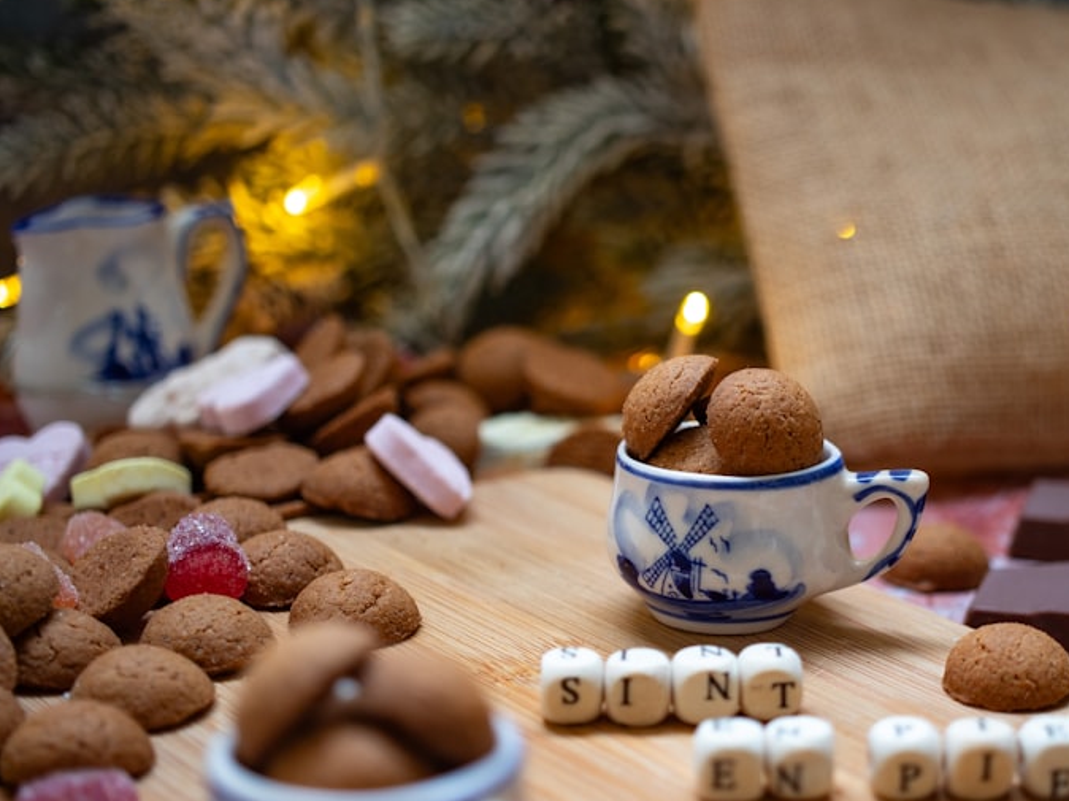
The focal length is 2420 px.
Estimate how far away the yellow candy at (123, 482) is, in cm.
45.7
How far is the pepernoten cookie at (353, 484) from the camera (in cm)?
46.4
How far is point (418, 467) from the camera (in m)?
0.464
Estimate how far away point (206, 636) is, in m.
0.388
